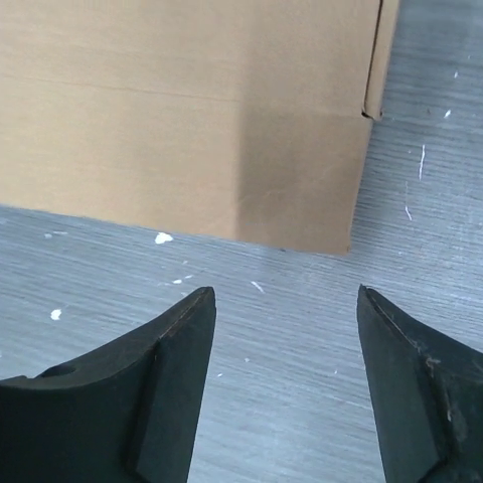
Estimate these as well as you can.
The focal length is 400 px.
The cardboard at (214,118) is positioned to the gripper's left.
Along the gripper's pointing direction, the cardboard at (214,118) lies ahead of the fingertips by 4.5cm.
